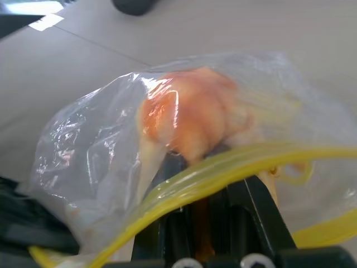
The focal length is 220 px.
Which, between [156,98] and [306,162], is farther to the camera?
[306,162]

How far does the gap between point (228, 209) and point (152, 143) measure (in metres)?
0.037

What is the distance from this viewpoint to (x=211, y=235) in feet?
0.216

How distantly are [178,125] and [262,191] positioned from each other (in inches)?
1.36

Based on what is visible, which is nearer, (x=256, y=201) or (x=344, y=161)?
(x=256, y=201)

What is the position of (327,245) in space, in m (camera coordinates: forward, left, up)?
(0.049, -0.034, -0.025)

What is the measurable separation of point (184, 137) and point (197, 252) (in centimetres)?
3.7

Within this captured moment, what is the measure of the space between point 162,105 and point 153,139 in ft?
0.046

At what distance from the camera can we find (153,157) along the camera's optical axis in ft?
0.267

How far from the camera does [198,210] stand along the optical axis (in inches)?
2.64

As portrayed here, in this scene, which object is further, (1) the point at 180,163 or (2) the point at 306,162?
(2) the point at 306,162

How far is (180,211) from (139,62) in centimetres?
24.7

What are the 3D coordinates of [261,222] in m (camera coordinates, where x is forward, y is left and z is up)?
(0.058, -0.023, -0.023)

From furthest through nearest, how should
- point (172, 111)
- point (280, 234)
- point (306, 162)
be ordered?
point (306, 162)
point (172, 111)
point (280, 234)

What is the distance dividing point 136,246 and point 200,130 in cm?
4.2

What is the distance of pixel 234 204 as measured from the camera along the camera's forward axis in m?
0.061

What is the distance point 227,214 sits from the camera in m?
0.063

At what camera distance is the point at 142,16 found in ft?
1.181

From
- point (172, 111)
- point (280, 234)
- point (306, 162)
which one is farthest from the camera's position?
point (306, 162)

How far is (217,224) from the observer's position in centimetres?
6.5

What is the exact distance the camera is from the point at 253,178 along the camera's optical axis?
69 millimetres

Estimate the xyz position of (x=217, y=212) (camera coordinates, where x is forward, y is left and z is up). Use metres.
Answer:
(0.065, -0.012, -0.023)

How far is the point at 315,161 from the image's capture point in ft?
0.443
